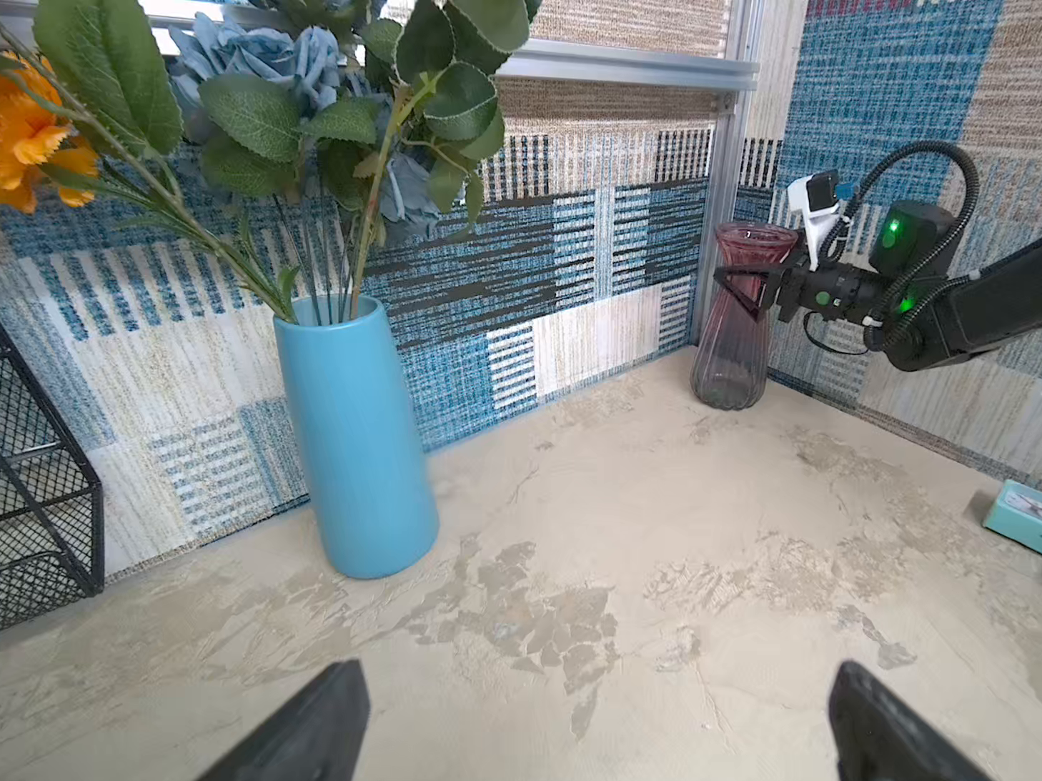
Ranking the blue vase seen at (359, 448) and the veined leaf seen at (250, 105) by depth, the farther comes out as the blue vase.
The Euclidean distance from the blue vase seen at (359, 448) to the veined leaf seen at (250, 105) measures 8.2 inches.
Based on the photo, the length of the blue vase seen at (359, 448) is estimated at 8.2 inches.
